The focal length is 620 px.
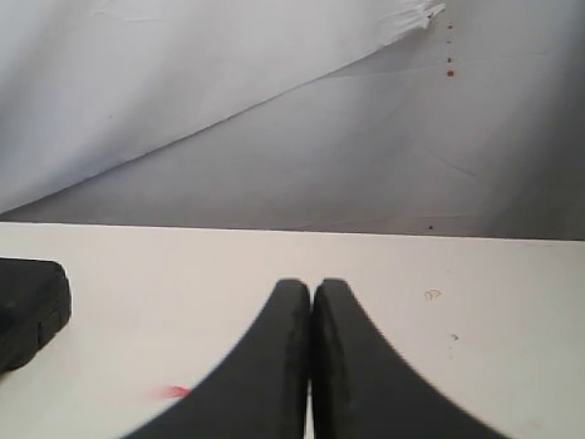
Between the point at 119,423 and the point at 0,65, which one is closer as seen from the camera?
the point at 119,423

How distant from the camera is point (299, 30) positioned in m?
0.864

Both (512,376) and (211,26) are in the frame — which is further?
(211,26)

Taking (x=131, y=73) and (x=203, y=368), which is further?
(x=131, y=73)

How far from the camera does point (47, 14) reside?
89.6 centimetres

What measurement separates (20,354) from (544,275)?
1.565ft

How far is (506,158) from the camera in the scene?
2.973ft

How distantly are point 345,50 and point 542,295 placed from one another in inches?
17.69

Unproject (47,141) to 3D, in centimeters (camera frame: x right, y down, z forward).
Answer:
(-38.5, -12.4, 97.8)

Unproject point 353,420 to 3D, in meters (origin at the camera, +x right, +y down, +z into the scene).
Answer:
(0.007, 0.022, 0.070)

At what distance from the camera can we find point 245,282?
616mm

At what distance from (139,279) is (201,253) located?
0.244ft

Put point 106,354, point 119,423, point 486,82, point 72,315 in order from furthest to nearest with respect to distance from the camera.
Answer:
point 486,82, point 72,315, point 106,354, point 119,423

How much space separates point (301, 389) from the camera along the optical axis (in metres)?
0.085

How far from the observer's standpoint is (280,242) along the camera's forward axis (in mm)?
694

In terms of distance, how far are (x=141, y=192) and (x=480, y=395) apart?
27.08 inches

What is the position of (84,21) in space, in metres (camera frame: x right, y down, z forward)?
(-0.302, -0.288, 0.895)

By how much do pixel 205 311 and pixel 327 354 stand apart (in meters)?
0.493

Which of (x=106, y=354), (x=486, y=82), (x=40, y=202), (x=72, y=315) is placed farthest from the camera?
(x=40, y=202)

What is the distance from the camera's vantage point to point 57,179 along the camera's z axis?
1.007 metres

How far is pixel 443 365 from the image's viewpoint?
49.1cm

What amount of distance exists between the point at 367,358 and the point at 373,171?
34.09 inches

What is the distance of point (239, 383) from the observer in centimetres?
7.9
